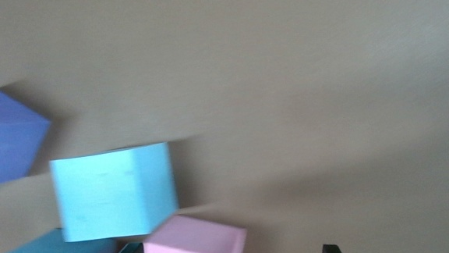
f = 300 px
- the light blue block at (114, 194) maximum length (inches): 3.4
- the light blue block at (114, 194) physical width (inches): 2.3
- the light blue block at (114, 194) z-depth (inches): 8.1
